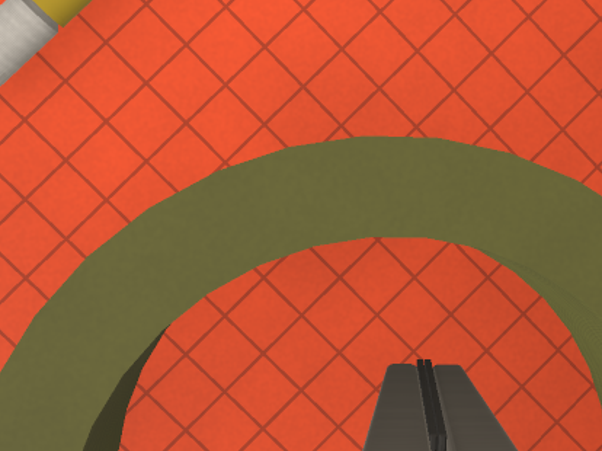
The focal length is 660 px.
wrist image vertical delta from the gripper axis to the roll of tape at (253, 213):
up: 1.2 inches
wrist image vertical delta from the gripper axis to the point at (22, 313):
up: 0.4 inches
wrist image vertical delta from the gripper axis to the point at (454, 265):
up: 0.6 inches
